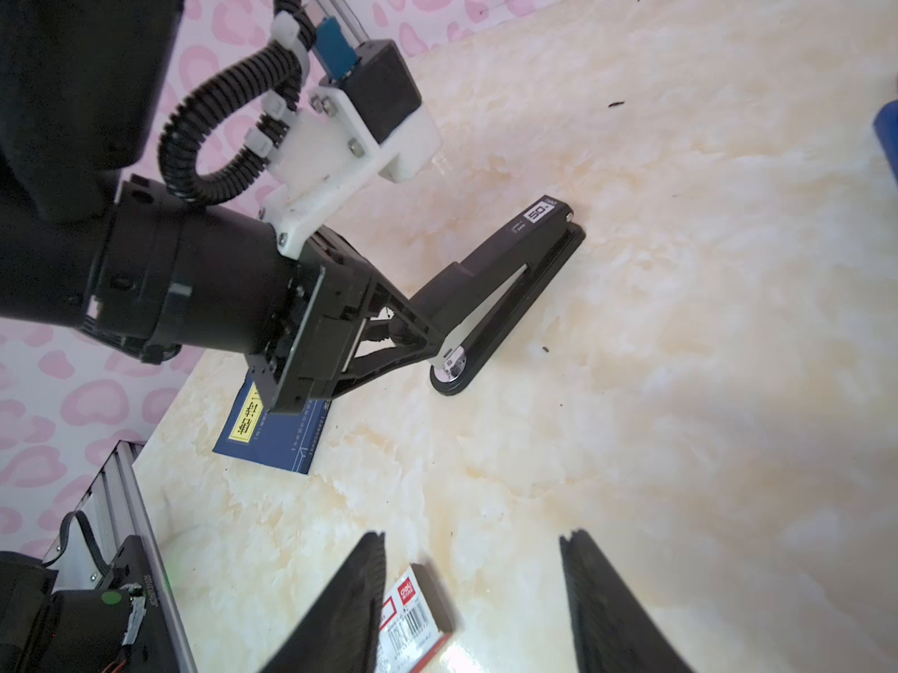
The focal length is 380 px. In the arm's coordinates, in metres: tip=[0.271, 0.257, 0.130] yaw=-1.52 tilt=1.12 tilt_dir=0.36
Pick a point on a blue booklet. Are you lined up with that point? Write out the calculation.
Blue booklet: at (274, 440)
Spot straight below the gripper: (602, 568)
Gap right in the picture ≈ -0.277 m
Gap up in the picture ≈ 0.103 m
Picture right, in the arm's axes = (cos(yaw), sin(yaw)) = (cos(-1.52), sin(-1.52)) = (0.051, -0.999)
Picture up, in the arm's axes = (-sin(yaw), cos(yaw)) = (0.999, 0.051)
Move = gap right · picture right + gap up · picture up = -0.277 · (0.051, -0.999) + 0.103 · (0.999, 0.051) = (0.089, 0.282) m
New position = tip + move = (0.271, 0.257) + (0.089, 0.282) = (0.360, 0.539) m
Length of the move = √(0.089² + 0.282²) = 0.296 m
Lined up (within 0.02 m)? 0.296 ≥ 0.02, so no
